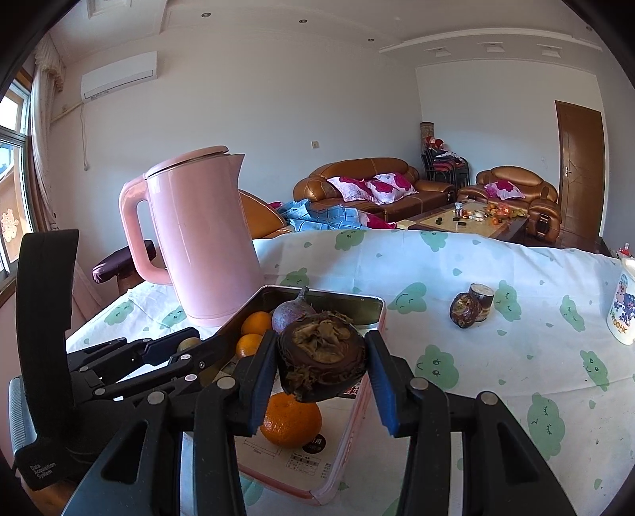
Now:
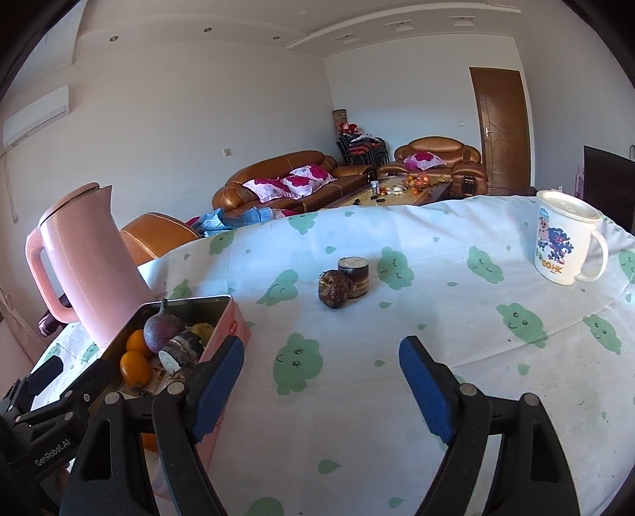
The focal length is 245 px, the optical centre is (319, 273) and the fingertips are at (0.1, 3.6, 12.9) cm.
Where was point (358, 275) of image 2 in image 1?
[485, 302]
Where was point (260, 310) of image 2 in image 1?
[393, 316]
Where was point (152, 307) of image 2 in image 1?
[276, 290]
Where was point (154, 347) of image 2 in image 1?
[284, 334]
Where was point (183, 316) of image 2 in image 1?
[313, 307]
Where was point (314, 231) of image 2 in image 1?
[445, 251]
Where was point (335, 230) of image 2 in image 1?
[463, 255]
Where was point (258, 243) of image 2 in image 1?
[389, 250]
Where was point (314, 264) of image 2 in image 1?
[441, 283]
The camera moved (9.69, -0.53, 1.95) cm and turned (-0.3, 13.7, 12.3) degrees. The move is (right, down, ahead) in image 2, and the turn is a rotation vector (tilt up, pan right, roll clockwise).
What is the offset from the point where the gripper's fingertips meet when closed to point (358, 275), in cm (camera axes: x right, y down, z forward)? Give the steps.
In image 1: (485, 302)
Lens distortion: too large to triangulate
Depth by eye: about 25.8 cm
Right of the camera = (x - centre x) * depth / focal length = (358 - 319) * 25.8 / 245 = 4.1 cm
Down from the camera = (y - centre y) * depth / focal length = (275 - 273) * 25.8 / 245 = 0.2 cm
Offset = (right, down, depth) - fingertips = (4.1, 0.2, 25.8) - (0.1, 3.6, 12.9) = (4.0, -3.4, 12.9) cm
Between the fingers? no
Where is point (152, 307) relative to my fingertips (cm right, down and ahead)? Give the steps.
In image 1: (276, 290)
Lens distortion: too large to triangulate
Depth by eye: about 25.4 cm
Right of the camera: about -21.0 cm
Down from the camera: about 4.3 cm
Offset = (right, down, depth) - fingertips = (-21.0, 4.3, 25.4) - (0.1, 3.6, 12.9) = (-21.1, 0.7, 12.5) cm
Between the fingers? no
